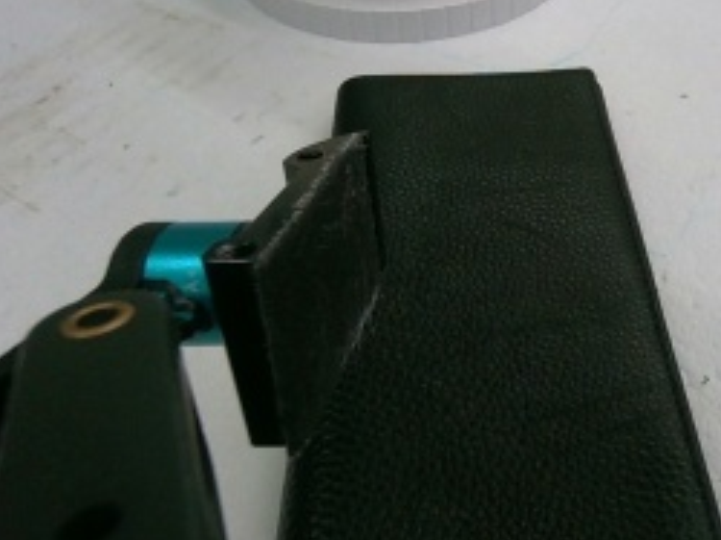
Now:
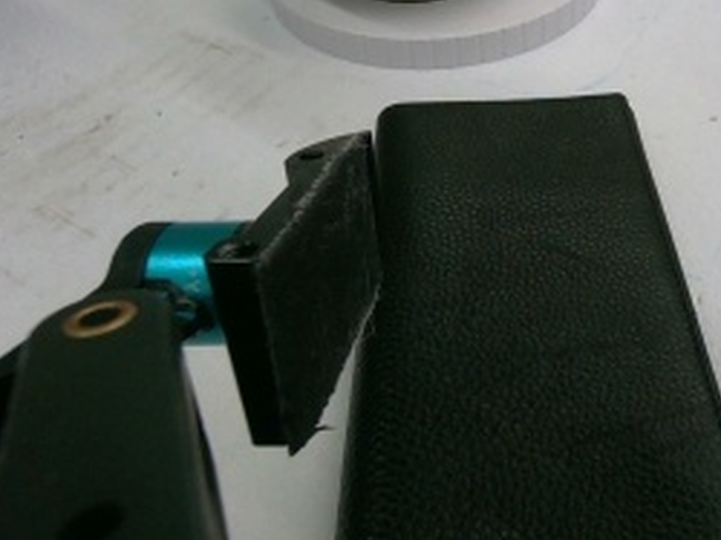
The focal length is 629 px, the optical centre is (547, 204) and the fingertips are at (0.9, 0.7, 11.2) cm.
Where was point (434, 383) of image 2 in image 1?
[385, 359]
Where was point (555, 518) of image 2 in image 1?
[505, 497]
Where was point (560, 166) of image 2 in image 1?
[524, 140]
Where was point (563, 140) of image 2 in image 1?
[528, 114]
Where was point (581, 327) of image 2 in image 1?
[538, 304]
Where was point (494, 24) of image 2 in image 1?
out of view
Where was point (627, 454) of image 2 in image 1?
[581, 433]
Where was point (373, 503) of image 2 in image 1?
[318, 483]
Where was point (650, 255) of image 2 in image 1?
[612, 232]
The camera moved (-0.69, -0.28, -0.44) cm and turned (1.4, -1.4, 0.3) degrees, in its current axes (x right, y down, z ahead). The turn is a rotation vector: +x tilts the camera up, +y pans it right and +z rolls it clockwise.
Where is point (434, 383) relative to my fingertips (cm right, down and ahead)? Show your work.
Same point in image 1: (385, 359)
Lens distortion: small
Without the rotation = (385, 359) rotated by (-1.4, 1.4, -0.3) degrees = (401, 375)
Disparity in x = 401 - 434 = -33 px
Pixels from centre = 401 - 547 = -146 px
Depth = (focal length × move right - pixels from centre × move ahead) / disparity = (629 × (-0.69) - (-146) × (-0.44)) / (-33) = (-434.01 - 64.24) / (-33) = -498.25 / (-33) = 15.1 cm
Right of the camera = (x - centre x) × depth / focal length = (434 - 547) × 15.1 / 629 = -2.7 cm
Down from the camera = (y - centre y) × depth / focal length = (383 - 204) × 15.1 / 629 = 4.3 cm
From the fingertips = (right, down, depth) - fingertips = (-2.7, 4.3, 15.1) - (0.9, 0.7, 11.2) = (-3.6, 3.6, 3.9) cm
Would closing now pinch that exact spot? no
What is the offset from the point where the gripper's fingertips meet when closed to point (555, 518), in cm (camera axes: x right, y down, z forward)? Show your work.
Same point in image 1: (505, 497)
Lens distortion: small
Without the rotation = (505, 497) rotated by (-1.4, 1.4, -0.3) degrees = (522, 516)
Disparity in x = 522 - 555 = -33 px
Pixels from centre = 522 - 547 = -25 px
Depth = (focal length × move right - pixels from centre × move ahead) / disparity = (629 × (-0.69) - (-25) × (-0.44)) / (-33) = (-434.01 - 11) / (-33) = -445.01 / (-33) = 13.5 cm
Right of the camera = (x - centre x) × depth / focal length = (555 - 547) × 13.5 / 629 = 0.2 cm
Down from the camera = (y - centre y) × depth / focal length = (518 - 204) × 13.5 / 629 = 6.7 cm
From the fingertips = (right, down, depth) - fingertips = (0.2, 6.7, 13.5) - (0.9, 0.7, 11.2) = (-0.7, 6.0, 2.3) cm
Would closing now pinch that exact spot? no
